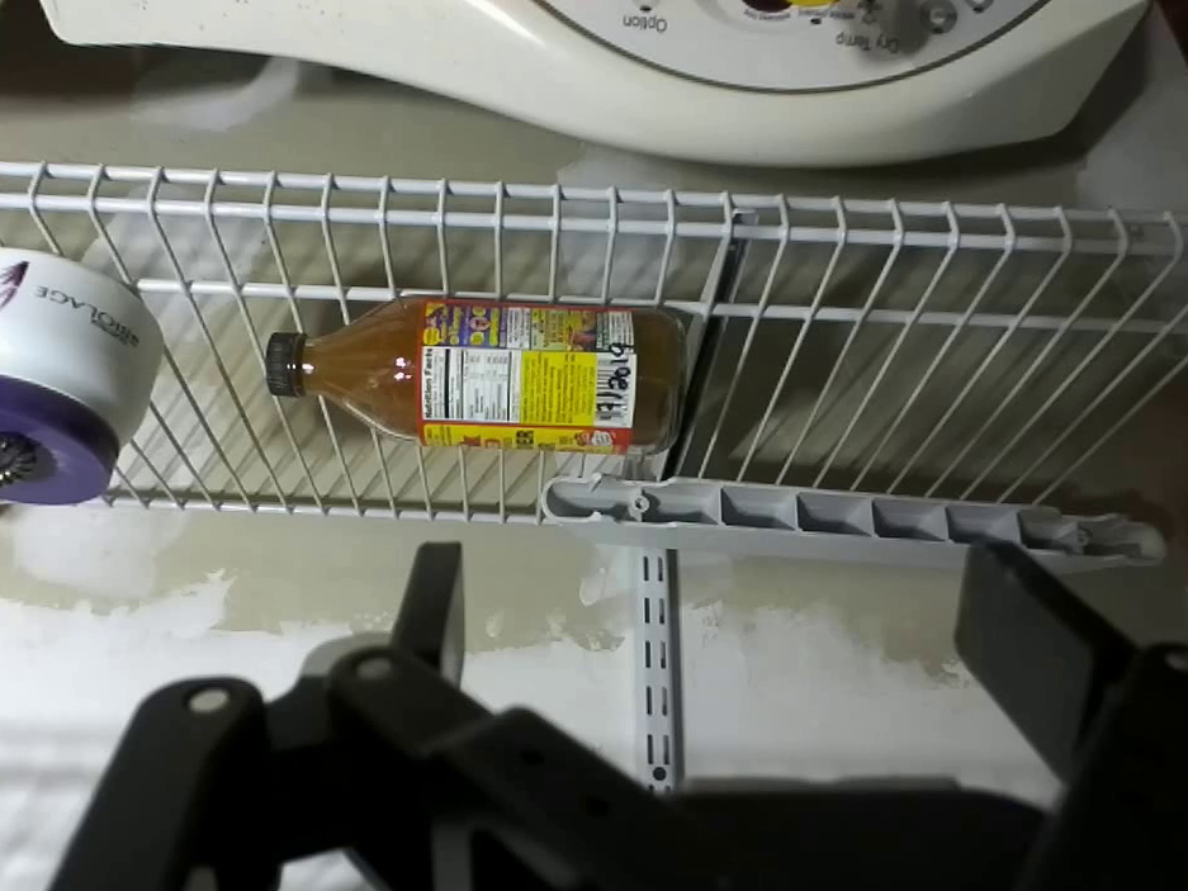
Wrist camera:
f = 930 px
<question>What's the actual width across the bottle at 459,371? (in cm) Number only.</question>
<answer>6.5</answer>
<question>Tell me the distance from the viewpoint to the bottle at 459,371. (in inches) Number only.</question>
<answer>16.1</answer>
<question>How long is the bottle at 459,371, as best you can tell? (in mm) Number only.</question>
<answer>189</answer>
